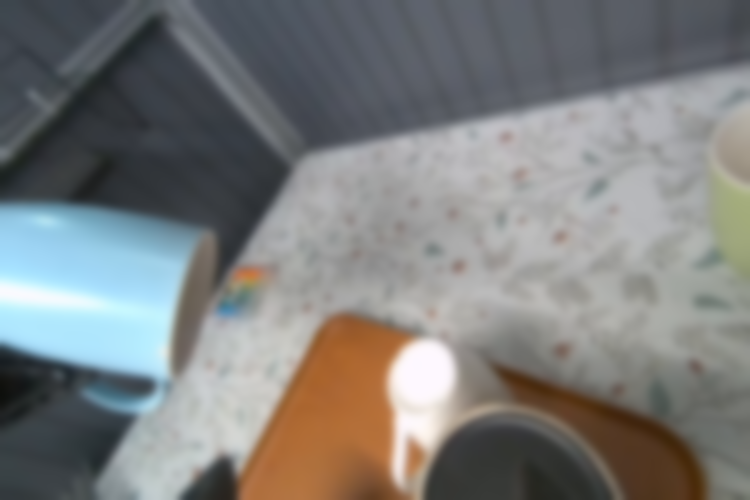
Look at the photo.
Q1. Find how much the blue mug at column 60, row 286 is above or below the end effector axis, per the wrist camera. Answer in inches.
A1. up: 0.3

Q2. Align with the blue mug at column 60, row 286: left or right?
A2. left

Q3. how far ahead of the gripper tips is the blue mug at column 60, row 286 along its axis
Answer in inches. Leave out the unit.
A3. 3.3

